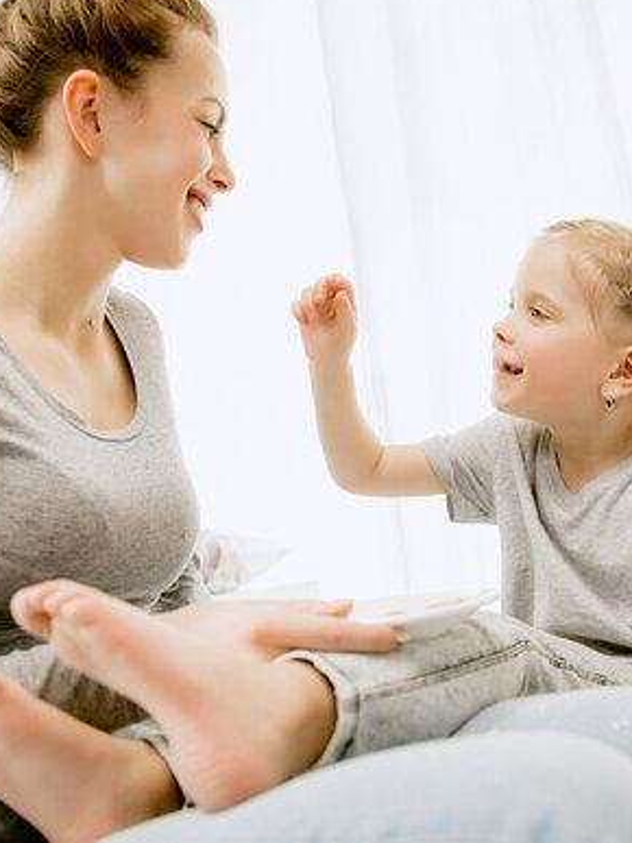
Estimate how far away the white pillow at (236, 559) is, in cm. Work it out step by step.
Edges: (196, 554), (285, 554)
Physical size ≈ 17.0 cm
Size in the image = 285 - 196 = 89 px
Focal length ≈ 1070 px
Depth = focal length × physical size / size in the image = 1070 × 17.0 / 89 = 204.4 cm
